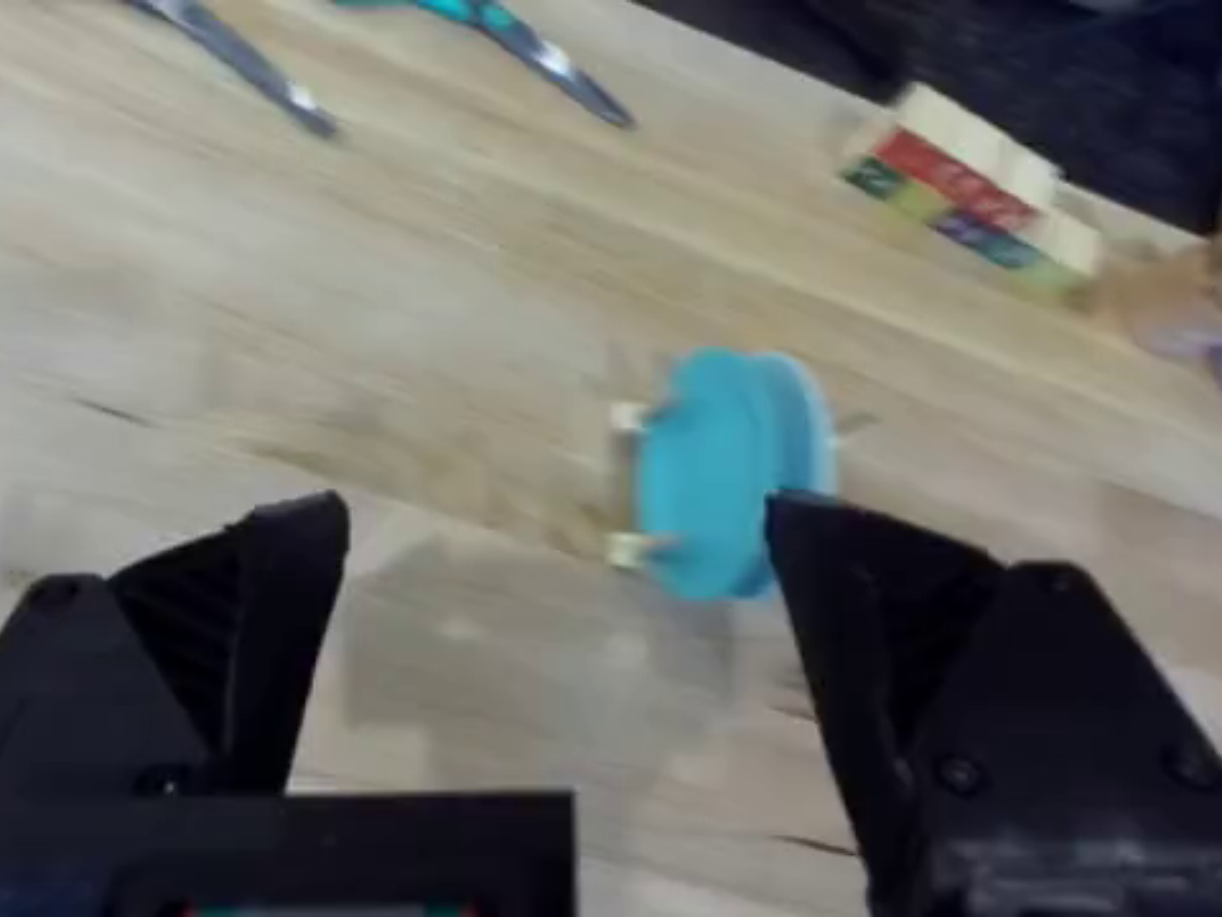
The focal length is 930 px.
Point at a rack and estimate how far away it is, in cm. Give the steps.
Pixel: (714, 480)
Endpoints: (721, 600), (726, 350)
Span in pixels = sqrt((726 - 721)**2 + (600 - 350)**2) = 250 px
True span ~ 10.8 cm
Distance = focal length * true span / span in pixels = 930 * 10.8 / 250 = 40.2 cm
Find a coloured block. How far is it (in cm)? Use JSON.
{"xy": [976, 177], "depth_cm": 49.6}
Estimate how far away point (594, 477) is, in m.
0.480
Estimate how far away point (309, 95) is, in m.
0.483
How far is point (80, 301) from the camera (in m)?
0.442
